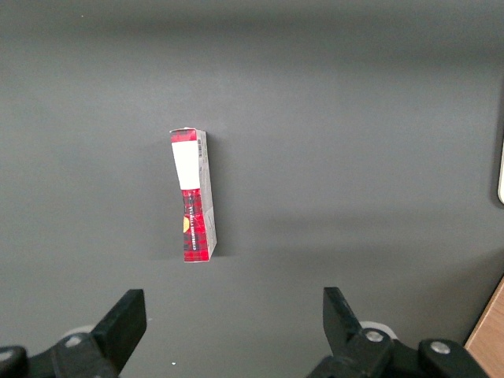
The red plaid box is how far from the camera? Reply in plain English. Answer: The depth of the red plaid box is 43.7 cm.
